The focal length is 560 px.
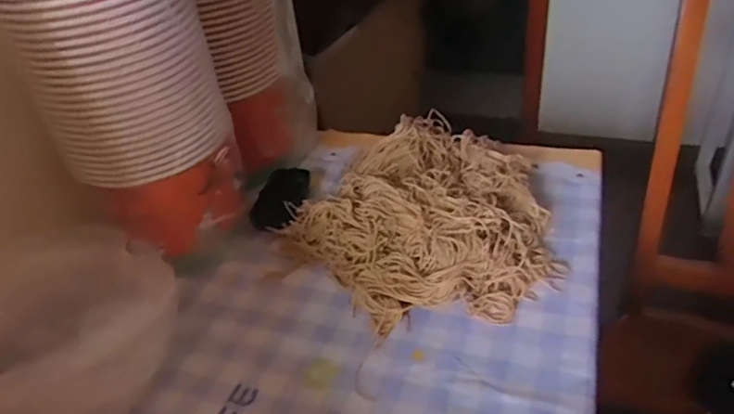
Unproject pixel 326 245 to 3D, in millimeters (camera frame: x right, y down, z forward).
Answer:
(-42, 40, 584)

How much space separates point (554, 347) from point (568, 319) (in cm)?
3.9

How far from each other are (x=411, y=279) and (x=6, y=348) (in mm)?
378

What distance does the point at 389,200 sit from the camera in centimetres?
58.0

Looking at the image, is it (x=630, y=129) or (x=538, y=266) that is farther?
(x=630, y=129)

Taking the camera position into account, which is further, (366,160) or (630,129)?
(630,129)

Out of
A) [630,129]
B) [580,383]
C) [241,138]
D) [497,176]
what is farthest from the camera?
[630,129]

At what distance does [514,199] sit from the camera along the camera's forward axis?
63.5 cm

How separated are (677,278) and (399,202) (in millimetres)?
583

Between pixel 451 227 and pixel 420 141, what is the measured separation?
161 millimetres

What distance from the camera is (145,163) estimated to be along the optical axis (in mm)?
518

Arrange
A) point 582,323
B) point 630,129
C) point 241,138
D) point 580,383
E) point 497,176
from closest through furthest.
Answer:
point 580,383, point 582,323, point 497,176, point 241,138, point 630,129

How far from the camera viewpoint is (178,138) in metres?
0.52

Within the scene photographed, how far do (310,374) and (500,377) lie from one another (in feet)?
0.54

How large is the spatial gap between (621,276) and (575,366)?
0.52 meters

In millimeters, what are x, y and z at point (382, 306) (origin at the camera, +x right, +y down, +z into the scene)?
(14, 94, 524)

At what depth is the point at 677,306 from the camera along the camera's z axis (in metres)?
0.95

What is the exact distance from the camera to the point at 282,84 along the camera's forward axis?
2.254 feet

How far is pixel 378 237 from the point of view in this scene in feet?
1.86

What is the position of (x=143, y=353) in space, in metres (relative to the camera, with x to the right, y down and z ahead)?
(-0.200, 0.130, 0.497)

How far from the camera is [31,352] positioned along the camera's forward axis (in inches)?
20.20

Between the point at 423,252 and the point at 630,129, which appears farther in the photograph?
the point at 630,129

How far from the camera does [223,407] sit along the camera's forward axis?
0.48 meters
